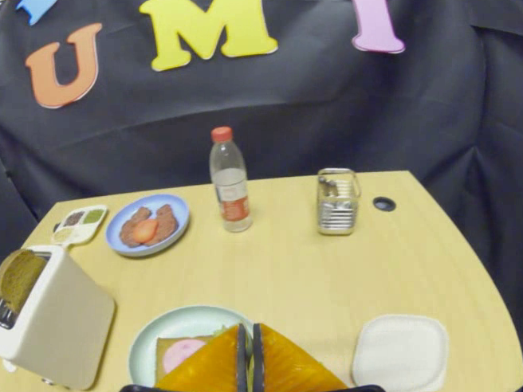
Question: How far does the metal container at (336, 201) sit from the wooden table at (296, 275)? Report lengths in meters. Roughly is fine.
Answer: roughly 0.17 m

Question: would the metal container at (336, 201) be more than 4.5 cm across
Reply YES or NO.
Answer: YES

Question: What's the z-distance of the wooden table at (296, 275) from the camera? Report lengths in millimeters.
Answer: roughly 407 mm

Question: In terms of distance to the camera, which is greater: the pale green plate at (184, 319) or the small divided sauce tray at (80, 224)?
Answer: the small divided sauce tray

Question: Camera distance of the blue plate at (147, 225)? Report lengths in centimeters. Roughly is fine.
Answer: roughly 52 cm

